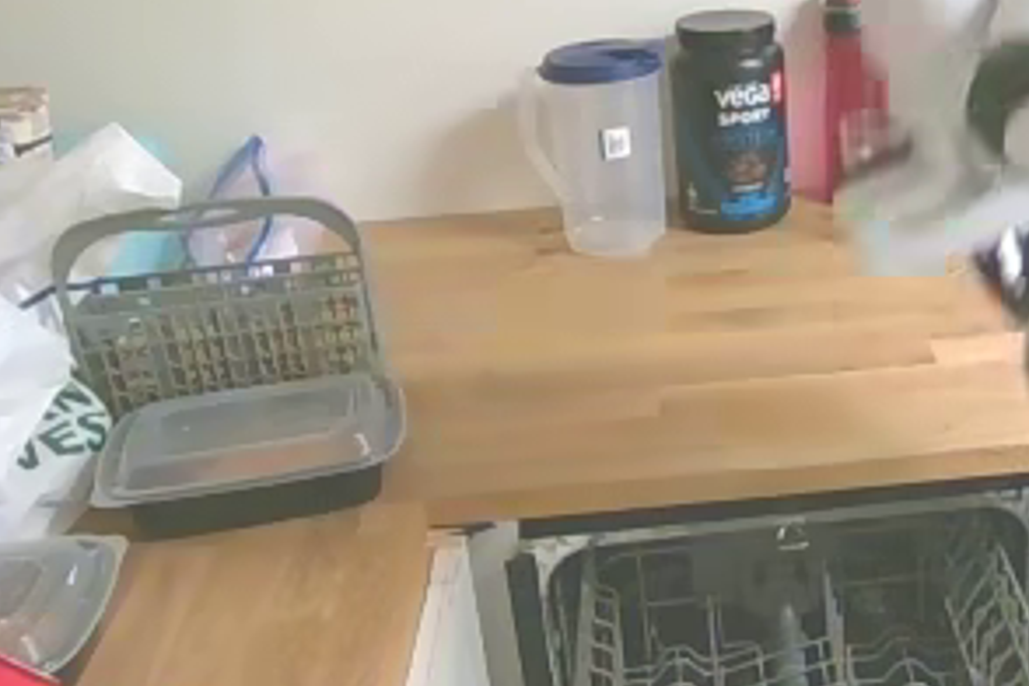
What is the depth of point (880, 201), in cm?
92.4
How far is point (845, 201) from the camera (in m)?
0.936
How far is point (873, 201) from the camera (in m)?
0.924
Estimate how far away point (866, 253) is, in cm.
95.0
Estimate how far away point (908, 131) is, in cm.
89.0
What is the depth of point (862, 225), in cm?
93.4
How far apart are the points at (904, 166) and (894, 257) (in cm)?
6.7
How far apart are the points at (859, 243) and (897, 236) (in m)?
0.027
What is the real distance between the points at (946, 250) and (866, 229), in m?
0.064
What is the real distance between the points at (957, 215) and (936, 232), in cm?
1.9
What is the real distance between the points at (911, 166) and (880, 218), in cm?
4.1
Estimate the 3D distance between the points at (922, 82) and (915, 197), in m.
0.103
